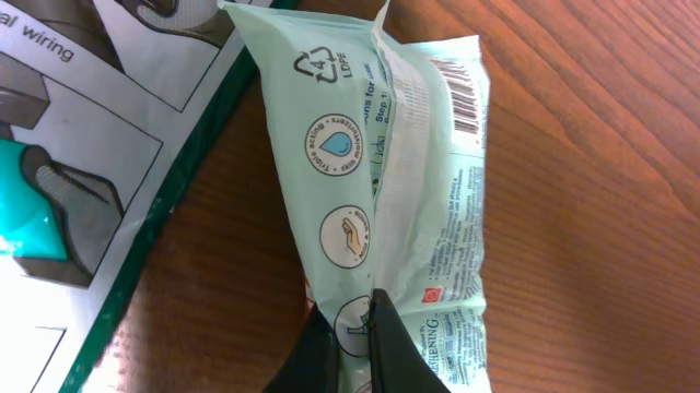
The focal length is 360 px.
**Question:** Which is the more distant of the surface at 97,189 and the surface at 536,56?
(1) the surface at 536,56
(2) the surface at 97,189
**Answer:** 1

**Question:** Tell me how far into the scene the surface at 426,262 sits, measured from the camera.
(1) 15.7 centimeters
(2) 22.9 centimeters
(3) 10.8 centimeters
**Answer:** 3

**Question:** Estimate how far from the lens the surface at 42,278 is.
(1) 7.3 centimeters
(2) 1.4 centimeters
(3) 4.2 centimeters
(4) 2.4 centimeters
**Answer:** 1

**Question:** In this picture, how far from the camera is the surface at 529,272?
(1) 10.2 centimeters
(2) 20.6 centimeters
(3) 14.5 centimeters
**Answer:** 3

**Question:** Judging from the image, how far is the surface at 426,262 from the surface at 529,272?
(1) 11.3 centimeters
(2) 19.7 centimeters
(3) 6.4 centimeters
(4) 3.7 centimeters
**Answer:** 3

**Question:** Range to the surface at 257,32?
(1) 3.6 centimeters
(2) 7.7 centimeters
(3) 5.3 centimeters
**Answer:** 2

